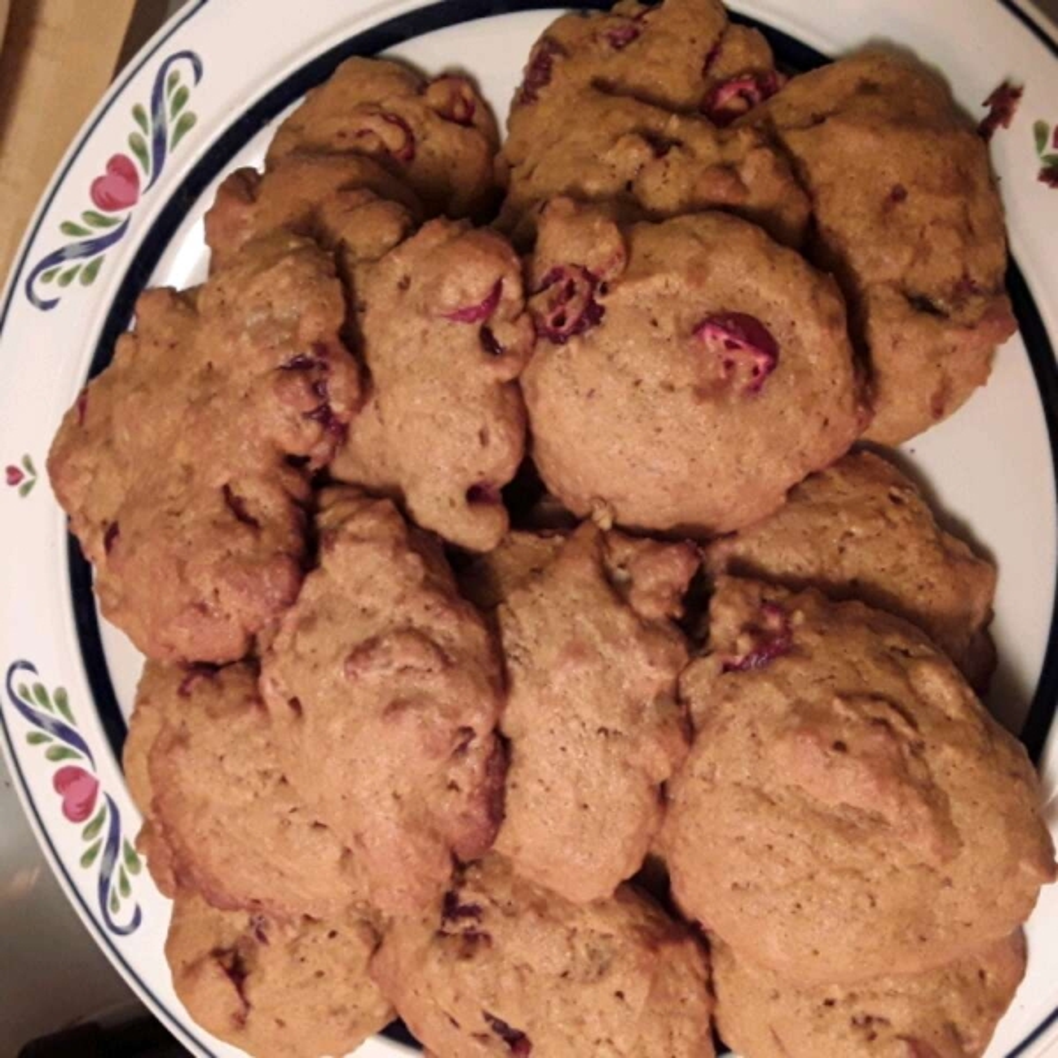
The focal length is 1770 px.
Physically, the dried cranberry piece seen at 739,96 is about 0.016 metres in length.
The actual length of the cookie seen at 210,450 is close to 0.081 metres.
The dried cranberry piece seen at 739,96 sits 0.341 metres from the camera.
